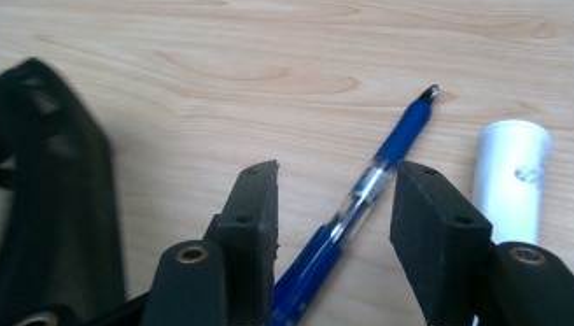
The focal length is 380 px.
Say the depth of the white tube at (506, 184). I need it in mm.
133 mm
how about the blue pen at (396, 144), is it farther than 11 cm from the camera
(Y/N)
Y
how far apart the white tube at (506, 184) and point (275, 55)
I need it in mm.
151 mm
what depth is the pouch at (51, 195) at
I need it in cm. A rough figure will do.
13 cm
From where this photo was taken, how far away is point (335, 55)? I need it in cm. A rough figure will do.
22 cm
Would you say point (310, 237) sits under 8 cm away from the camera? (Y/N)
N
